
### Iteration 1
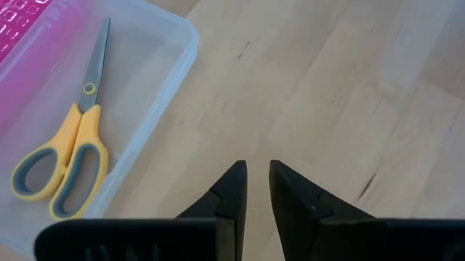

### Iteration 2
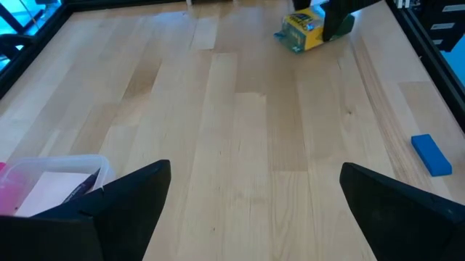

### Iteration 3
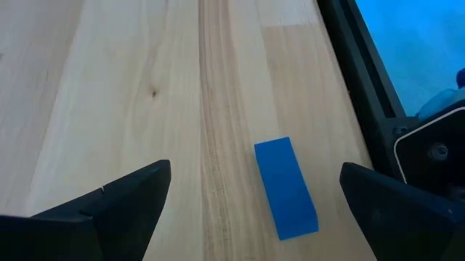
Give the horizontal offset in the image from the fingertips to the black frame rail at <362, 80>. 7.3 cm to the right.
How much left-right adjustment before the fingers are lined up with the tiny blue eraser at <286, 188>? 1.7 cm to the right.
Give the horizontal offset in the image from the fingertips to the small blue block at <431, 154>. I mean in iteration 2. 21.5 cm to the right.
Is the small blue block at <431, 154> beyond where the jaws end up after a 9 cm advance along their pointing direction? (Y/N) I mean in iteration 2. Y.
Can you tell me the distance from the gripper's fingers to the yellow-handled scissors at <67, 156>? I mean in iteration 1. 18.1 cm.
